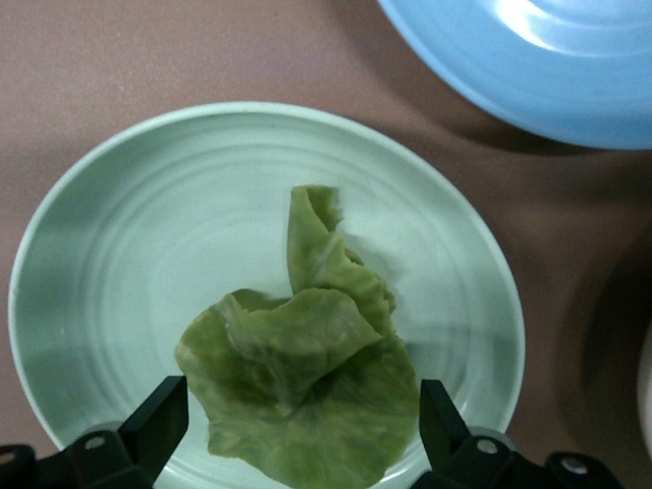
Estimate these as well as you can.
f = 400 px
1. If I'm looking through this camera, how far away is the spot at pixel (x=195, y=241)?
I'd estimate 16.0 centimetres.
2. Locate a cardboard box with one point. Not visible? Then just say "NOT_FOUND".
NOT_FOUND
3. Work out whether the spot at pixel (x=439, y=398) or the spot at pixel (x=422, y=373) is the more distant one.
Looks like the spot at pixel (x=422, y=373).
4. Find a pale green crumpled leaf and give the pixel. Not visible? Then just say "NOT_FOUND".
(x=306, y=378)
